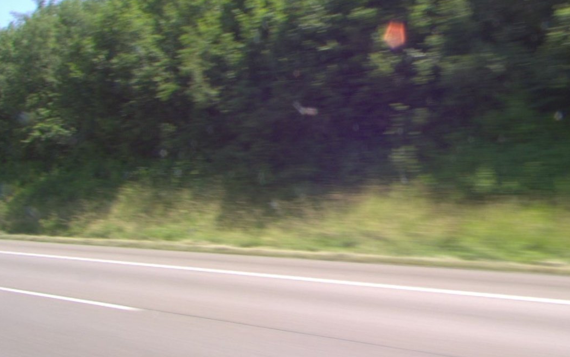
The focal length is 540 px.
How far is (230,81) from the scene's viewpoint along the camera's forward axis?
29456 mm

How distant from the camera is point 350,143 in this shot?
23.3 metres

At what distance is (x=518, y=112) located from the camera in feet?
62.8

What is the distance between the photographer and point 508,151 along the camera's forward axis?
60.8ft

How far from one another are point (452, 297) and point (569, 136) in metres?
13.1

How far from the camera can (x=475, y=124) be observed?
21.0 meters

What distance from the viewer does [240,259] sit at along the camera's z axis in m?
14.8

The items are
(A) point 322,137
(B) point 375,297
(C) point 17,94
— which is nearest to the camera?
(B) point 375,297

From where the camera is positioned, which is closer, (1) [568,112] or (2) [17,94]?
(1) [568,112]

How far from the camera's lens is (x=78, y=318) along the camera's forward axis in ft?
24.2

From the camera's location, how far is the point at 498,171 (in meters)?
17.7

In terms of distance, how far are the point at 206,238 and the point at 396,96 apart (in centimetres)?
963

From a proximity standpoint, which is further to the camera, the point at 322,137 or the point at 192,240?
the point at 322,137

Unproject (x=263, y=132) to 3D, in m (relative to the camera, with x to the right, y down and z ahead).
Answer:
(-0.98, -2.15, 26.80)

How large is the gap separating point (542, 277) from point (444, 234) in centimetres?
539

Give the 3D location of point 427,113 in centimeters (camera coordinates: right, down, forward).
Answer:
(580, -255, 2128)

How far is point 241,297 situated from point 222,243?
11287 mm

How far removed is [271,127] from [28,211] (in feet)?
56.0

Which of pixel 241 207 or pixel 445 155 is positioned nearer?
pixel 445 155

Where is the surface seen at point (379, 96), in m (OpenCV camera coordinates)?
(4.12, -3.41, 22.99)

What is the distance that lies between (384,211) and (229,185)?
935 centimetres

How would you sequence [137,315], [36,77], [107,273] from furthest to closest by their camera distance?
[36,77] > [107,273] > [137,315]

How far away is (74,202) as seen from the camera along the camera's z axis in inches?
1241
